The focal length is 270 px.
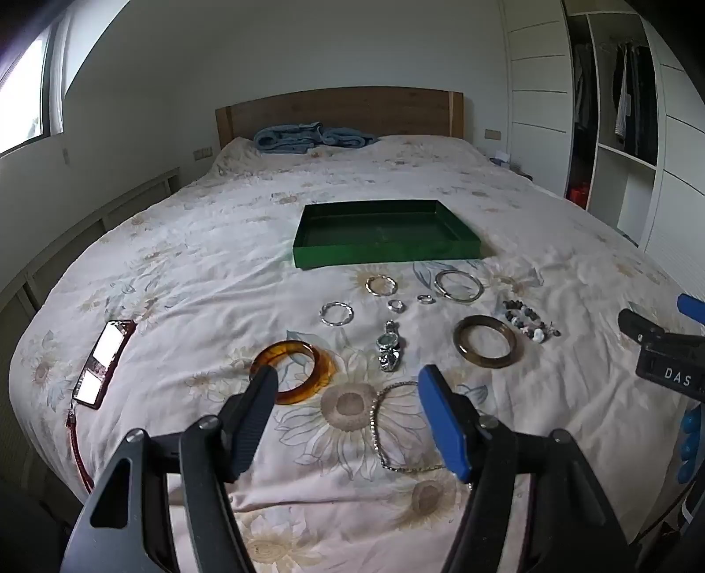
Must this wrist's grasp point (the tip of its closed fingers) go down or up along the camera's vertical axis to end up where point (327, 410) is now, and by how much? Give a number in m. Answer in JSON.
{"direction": "down", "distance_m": 0.065}

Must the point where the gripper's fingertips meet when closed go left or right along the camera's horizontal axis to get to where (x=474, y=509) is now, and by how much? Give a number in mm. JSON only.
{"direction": "right", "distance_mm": 28}

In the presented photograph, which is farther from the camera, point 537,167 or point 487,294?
point 537,167

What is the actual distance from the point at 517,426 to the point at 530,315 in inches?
6.44

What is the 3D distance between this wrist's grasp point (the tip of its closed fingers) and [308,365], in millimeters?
147

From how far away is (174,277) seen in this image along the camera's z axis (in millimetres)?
422

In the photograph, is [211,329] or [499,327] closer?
[499,327]

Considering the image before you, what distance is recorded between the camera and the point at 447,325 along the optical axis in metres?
0.296

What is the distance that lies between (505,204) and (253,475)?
81.4cm

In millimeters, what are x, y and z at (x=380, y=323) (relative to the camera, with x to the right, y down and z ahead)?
(35, 30, 308)

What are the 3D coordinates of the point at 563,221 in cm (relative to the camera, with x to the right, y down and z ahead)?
(59.8, -20.9, 56.0)

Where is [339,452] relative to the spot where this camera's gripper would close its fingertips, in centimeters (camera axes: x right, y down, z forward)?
(-0.7, 9.1, 6.2)

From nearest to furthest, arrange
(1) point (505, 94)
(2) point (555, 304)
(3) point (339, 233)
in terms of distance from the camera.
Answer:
1. (2) point (555, 304)
2. (3) point (339, 233)
3. (1) point (505, 94)

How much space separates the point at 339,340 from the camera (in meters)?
0.291

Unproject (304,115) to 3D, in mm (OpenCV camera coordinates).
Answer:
(-318, -1289, 1599)

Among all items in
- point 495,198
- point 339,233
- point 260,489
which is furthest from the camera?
point 495,198

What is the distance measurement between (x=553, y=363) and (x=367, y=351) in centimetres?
21.5

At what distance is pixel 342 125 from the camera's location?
165.4 cm

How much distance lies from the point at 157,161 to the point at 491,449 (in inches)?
90.96

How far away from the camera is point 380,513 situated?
152 mm

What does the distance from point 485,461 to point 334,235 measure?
0.481 metres

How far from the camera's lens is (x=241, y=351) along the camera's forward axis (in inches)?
11.24

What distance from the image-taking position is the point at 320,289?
364 millimetres

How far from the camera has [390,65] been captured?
1436 millimetres

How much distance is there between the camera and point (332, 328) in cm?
30.7

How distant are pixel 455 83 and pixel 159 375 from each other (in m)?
2.400

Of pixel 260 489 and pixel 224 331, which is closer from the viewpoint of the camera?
pixel 260 489
